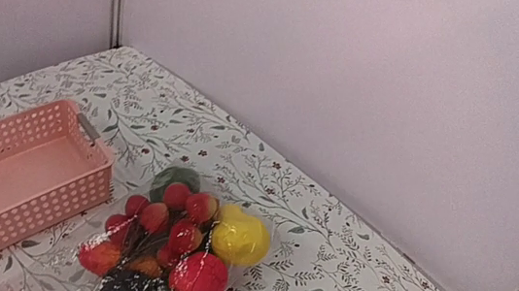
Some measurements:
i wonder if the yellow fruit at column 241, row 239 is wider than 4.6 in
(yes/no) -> No.
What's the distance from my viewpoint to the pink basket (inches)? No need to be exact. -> 19 in.
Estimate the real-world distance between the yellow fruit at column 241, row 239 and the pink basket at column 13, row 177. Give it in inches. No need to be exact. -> 16 in.
